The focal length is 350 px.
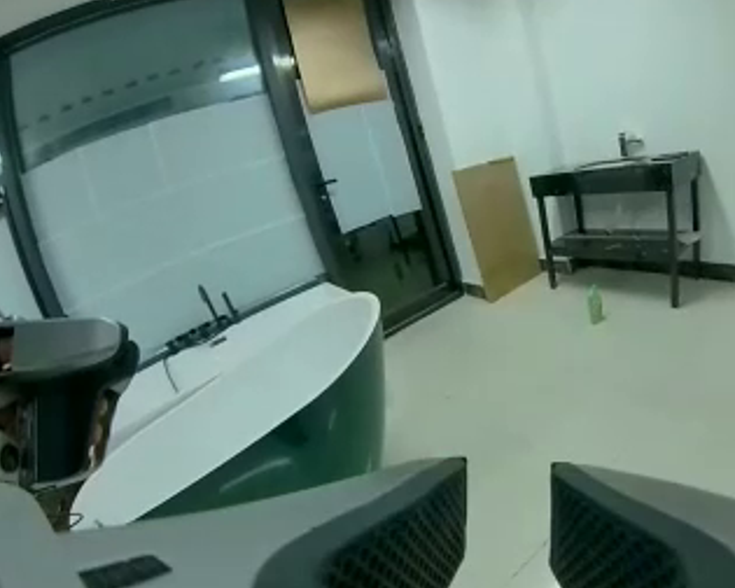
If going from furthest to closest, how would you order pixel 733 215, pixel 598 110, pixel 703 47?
pixel 598 110
pixel 733 215
pixel 703 47

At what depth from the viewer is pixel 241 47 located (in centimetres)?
208.0

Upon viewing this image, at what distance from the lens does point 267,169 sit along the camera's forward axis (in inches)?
88.99

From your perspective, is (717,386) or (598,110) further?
(598,110)

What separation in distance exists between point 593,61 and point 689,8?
2.354 feet

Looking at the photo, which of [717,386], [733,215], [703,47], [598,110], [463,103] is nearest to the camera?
[717,386]

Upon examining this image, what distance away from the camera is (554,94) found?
6.885 ft

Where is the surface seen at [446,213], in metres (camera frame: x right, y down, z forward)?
(0.573, -0.615, 2.606)

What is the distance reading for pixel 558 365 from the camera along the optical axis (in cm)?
152.7

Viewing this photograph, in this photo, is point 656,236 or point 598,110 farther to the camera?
point 598,110

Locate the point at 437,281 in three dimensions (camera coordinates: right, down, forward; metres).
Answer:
(0.547, -0.104, 2.814)

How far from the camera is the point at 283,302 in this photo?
2348mm

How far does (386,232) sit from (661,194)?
1930mm

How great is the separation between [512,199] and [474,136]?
0.562 meters

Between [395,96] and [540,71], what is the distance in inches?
41.86

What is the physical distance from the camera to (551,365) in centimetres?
155.3

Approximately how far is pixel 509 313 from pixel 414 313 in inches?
30.25

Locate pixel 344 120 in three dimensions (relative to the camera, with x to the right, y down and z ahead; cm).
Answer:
(-20.9, -115.3, 233.3)

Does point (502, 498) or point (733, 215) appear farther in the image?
point (733, 215)

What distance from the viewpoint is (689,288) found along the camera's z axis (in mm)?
1551

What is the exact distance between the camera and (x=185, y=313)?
2.195 m

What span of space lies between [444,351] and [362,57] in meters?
2.083

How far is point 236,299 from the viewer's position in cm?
229.2
